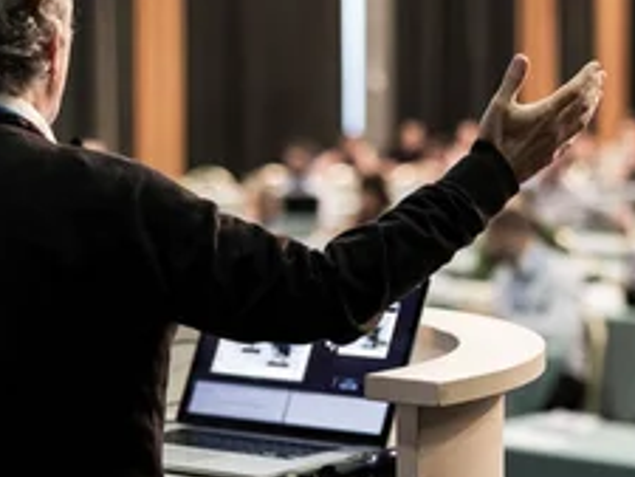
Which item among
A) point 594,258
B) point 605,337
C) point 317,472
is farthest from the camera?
point 594,258

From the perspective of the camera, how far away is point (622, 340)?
7262 millimetres

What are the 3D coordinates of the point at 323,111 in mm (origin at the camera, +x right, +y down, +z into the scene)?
(37, -833, 13681)

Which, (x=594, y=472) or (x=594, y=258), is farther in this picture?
(x=594, y=258)

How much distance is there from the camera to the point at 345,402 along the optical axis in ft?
7.76

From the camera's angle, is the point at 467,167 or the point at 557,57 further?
the point at 557,57

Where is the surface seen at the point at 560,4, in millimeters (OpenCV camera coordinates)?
(2061, -1990, 17630)

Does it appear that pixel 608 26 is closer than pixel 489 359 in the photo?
No

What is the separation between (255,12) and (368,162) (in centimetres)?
189

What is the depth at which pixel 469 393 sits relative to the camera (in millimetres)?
2004

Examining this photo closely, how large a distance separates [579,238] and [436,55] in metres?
3.54

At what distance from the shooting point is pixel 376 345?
235 cm

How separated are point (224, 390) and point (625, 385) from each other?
4908 millimetres

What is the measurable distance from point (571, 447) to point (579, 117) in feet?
9.42

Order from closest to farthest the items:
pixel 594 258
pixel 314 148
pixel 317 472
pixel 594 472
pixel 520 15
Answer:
pixel 317 472 → pixel 594 472 → pixel 594 258 → pixel 314 148 → pixel 520 15

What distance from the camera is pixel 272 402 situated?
2432 millimetres

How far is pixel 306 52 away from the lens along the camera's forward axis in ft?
34.1

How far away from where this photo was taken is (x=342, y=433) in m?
2.35

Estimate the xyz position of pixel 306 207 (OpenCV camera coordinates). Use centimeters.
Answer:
(-7, -18, 1239)

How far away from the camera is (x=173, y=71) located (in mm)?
13588

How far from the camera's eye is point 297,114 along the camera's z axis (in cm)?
1327

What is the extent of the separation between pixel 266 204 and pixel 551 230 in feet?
6.02

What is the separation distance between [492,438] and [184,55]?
11610 millimetres
